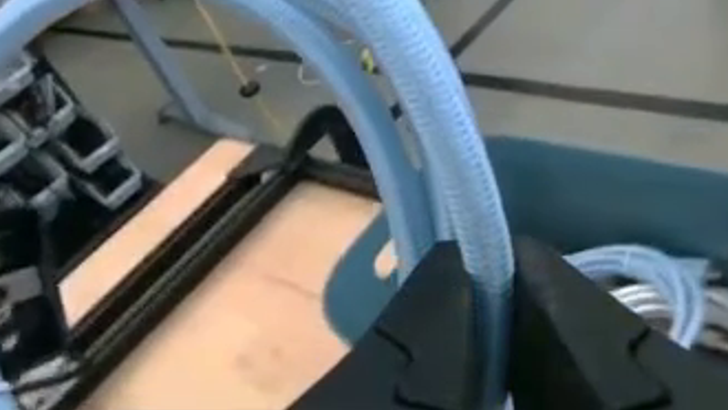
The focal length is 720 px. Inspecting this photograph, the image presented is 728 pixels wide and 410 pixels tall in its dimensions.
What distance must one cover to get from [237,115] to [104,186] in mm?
614

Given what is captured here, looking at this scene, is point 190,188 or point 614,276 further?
point 190,188

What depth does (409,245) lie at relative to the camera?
0.376 ft

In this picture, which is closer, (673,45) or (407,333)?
(407,333)

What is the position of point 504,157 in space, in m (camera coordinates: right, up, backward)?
(0.102, 0.035, -0.516)

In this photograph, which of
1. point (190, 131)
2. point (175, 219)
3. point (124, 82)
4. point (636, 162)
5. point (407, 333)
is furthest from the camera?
point (124, 82)

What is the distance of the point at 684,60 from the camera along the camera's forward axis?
78.21 inches

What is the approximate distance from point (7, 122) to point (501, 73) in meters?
1.50

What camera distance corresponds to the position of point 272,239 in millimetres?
729

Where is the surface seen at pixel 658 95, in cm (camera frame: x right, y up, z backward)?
(81.8, 30.2, -191.8)

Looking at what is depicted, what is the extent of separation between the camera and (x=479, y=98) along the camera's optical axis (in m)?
2.27

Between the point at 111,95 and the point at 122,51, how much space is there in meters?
0.52

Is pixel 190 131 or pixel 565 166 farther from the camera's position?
pixel 190 131

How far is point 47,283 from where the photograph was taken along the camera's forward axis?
0.26 metres

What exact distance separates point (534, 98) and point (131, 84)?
2088mm

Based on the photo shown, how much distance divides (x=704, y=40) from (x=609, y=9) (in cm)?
40.5

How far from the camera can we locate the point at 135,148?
9.521 ft

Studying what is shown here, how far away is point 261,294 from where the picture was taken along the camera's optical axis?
2.221 ft

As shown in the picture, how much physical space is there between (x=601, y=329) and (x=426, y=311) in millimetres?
19

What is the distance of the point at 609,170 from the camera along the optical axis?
1.505 feet

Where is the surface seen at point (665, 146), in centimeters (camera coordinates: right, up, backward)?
(76.8, 14.8, -177.0)

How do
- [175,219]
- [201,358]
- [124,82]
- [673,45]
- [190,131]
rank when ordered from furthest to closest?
[124,82]
[190,131]
[673,45]
[175,219]
[201,358]

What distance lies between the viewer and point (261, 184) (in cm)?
77.9
